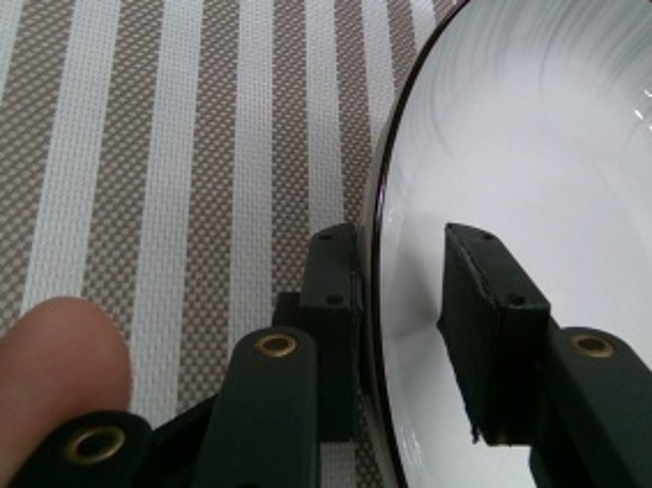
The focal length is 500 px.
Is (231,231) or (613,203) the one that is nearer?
(231,231)

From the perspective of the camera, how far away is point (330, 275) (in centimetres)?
8.4

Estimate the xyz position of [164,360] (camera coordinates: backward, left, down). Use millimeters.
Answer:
(-120, 38, 27)

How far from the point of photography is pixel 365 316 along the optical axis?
0.085m

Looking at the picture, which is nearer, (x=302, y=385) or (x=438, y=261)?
(x=302, y=385)

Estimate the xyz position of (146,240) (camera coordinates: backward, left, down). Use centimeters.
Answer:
(-12.7, 4.4, -0.1)

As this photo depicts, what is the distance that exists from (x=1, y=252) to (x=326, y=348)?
8.2 centimetres

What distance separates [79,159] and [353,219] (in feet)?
0.246

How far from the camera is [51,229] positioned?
0.119 m

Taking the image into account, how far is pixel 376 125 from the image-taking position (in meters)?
0.168

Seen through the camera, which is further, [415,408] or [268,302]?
[268,302]

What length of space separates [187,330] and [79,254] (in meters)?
0.031

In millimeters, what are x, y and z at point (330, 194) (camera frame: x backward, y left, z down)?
(-152, -2, -15)

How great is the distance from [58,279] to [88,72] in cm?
5.6

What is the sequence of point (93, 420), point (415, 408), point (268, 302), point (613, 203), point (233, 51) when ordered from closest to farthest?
point (93, 420) < point (415, 408) < point (268, 302) < point (233, 51) < point (613, 203)

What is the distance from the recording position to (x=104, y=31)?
5.50 inches

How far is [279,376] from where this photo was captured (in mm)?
64

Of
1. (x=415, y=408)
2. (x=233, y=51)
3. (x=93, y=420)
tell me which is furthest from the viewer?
(x=233, y=51)

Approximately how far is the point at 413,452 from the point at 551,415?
40 mm

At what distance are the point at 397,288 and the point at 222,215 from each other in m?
0.051

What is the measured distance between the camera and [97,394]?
0.068m

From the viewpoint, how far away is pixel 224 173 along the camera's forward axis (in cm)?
14.1

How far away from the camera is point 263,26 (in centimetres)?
16.2
